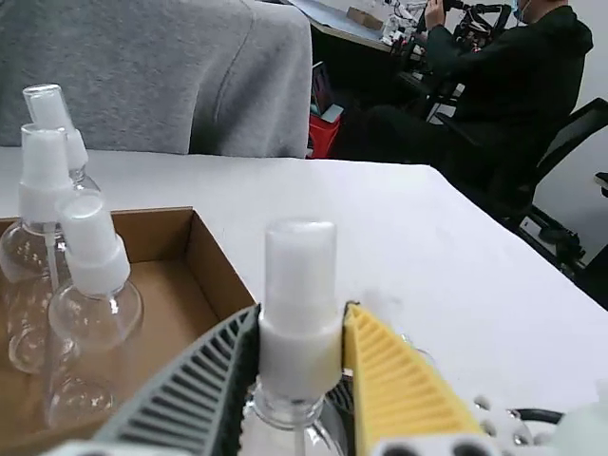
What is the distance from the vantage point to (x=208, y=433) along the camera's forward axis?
3.11 inches

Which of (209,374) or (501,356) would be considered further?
(501,356)

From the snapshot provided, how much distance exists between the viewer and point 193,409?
84mm

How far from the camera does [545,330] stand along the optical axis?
45.8cm

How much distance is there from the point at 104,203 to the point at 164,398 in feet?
0.360

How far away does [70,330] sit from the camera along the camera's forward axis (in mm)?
191

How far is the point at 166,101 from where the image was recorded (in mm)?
455

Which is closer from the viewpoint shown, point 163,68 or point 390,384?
point 390,384

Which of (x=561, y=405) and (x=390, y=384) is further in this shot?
(x=561, y=405)

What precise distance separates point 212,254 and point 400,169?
0.442 metres

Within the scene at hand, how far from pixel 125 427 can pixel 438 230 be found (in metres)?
0.529

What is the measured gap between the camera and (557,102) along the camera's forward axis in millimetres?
1410

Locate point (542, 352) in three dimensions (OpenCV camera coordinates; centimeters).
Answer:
(23.5, 12.2, 42.5)

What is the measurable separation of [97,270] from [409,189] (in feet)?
1.726

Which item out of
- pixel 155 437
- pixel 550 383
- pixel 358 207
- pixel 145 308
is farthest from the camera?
pixel 358 207

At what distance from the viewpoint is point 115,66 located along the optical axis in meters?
0.404

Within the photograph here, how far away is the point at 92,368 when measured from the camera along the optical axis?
0.214m

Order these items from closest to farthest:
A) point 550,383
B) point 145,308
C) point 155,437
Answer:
point 155,437
point 145,308
point 550,383

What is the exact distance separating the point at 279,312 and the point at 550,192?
99.75 inches

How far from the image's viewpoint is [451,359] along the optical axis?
377 millimetres

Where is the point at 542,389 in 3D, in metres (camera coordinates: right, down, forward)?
(0.212, 0.142, 0.384)

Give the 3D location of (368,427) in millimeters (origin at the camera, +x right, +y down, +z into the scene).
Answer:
(12, 37, 80)

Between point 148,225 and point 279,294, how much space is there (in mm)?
248
